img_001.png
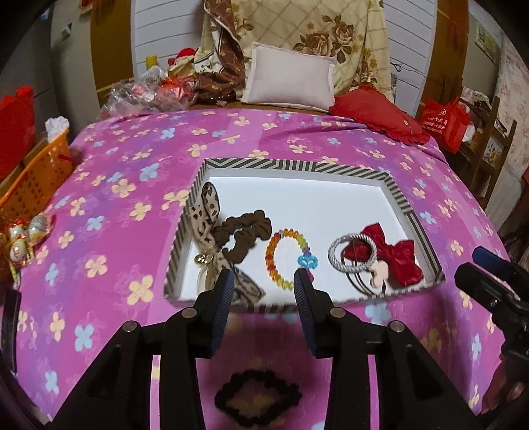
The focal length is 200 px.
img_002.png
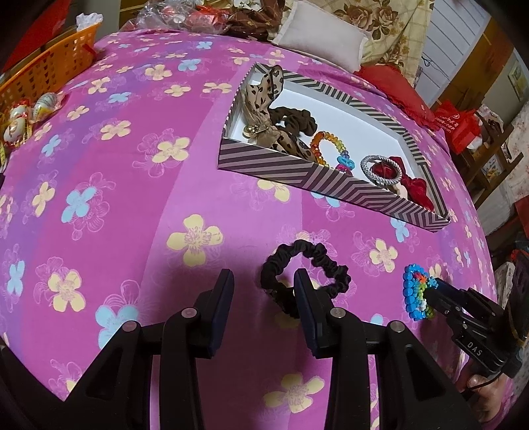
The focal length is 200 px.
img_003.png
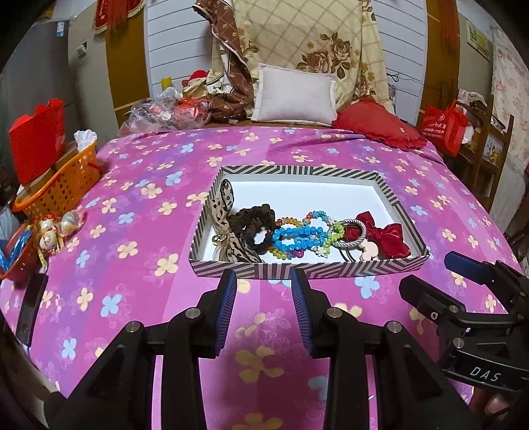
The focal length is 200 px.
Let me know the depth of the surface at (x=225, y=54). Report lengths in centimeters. approximately 71 cm
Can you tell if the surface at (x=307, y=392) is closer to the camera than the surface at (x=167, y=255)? yep
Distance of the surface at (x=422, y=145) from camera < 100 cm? yep
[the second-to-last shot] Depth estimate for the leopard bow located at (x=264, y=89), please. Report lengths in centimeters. approximately 19 cm
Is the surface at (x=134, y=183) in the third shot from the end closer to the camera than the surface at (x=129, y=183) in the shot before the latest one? nope
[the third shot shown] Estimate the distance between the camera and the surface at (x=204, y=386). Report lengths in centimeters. approximately 15 cm
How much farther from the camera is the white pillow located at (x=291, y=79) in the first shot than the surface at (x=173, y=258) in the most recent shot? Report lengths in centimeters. 44 cm
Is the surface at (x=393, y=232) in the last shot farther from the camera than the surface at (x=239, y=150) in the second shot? yep
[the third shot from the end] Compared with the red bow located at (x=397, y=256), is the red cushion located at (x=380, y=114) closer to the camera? nope
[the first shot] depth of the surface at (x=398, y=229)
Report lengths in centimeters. approximately 28 cm
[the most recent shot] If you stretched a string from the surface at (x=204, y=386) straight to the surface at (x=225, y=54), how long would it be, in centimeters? approximately 112 cm
